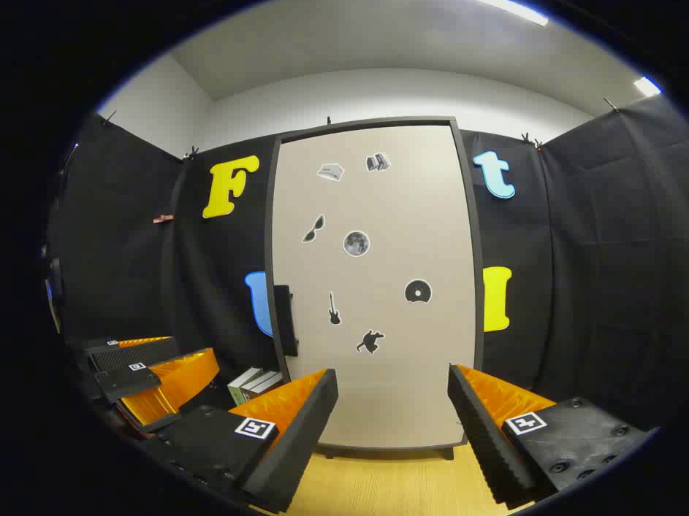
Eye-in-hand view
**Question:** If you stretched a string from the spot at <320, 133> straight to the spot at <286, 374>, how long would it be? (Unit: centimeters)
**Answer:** approx 53.8 centimeters

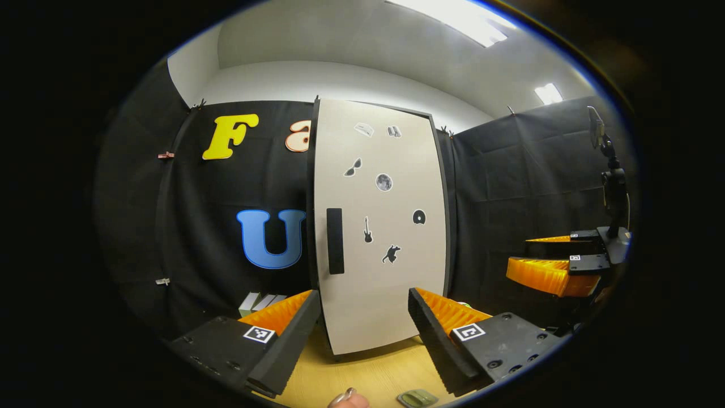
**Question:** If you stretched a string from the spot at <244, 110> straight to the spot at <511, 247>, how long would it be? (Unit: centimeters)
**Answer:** approx 179.2 centimeters

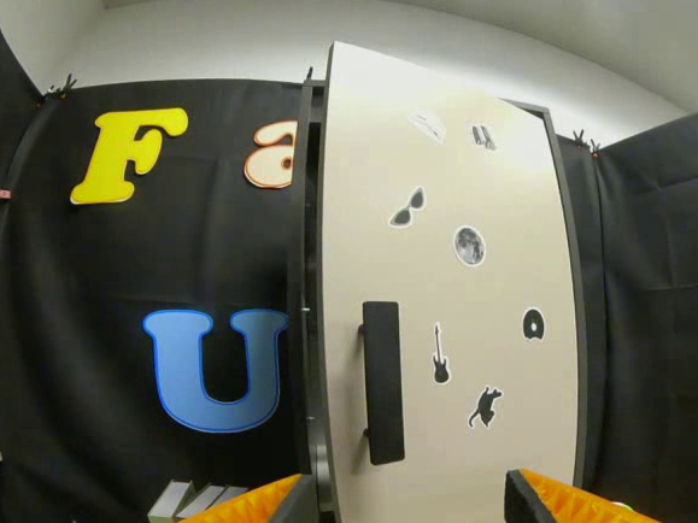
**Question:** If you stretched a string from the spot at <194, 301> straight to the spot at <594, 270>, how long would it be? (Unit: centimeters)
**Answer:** approx 115.8 centimeters

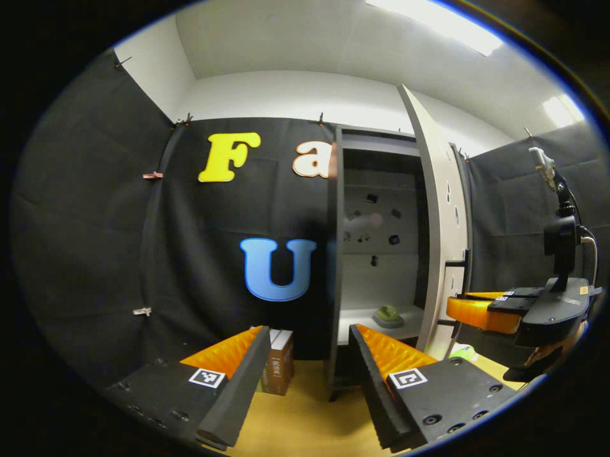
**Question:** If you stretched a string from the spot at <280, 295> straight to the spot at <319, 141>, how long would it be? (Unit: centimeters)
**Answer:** approx 93.1 centimeters

